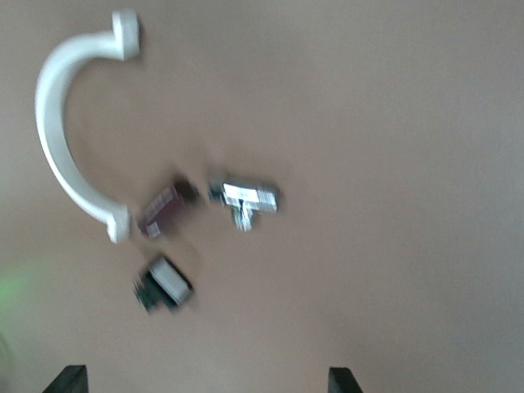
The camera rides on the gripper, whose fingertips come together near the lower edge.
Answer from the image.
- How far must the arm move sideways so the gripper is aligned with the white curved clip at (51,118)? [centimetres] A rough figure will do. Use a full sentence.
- The lateral move that lines the hand up with the white curved clip at (51,118) is 16 cm left.
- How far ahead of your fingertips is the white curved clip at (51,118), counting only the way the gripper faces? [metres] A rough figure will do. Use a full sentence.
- Measured along the approach axis, the fingertips are short of the white curved clip at (51,118) by 0.23 m.
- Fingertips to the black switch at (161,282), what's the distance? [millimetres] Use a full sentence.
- From the fingertips, the distance to the black switch at (161,282) comes to 247 mm.
